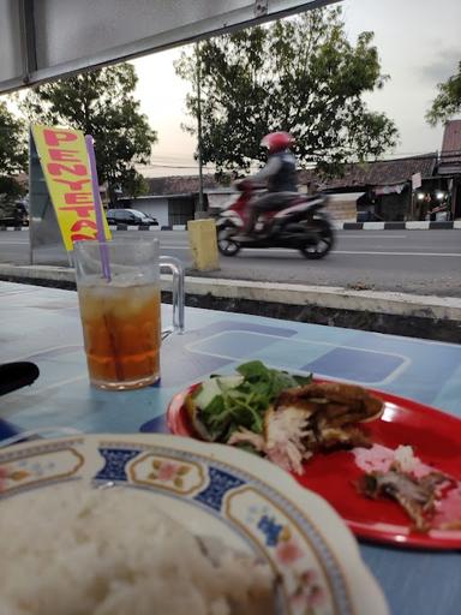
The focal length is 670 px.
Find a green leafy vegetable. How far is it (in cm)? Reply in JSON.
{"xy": [241, 398], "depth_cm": 51.1}
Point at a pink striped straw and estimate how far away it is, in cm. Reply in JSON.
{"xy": [99, 209], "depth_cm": 62.8}
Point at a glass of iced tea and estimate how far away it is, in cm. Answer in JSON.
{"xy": [124, 310], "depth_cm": 62.1}
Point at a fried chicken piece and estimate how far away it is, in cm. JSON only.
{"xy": [334, 401], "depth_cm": 49.9}
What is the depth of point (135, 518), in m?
0.350
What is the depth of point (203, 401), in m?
0.506
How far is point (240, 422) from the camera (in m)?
0.497
